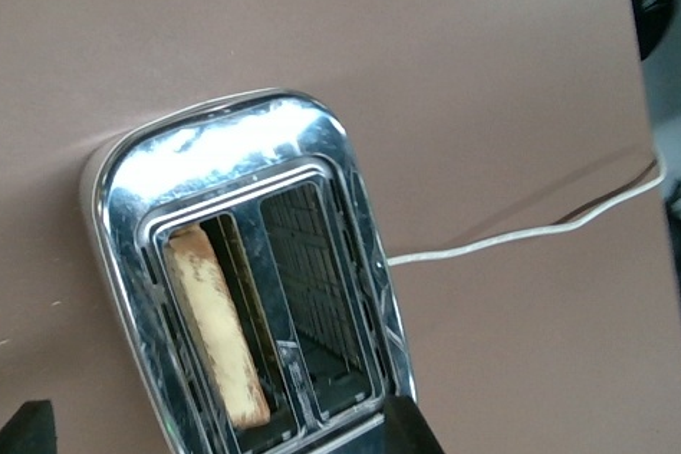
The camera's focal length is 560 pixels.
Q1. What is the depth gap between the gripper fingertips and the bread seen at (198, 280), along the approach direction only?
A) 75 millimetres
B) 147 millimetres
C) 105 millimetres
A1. B)

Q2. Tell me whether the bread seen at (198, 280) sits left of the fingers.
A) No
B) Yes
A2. B)

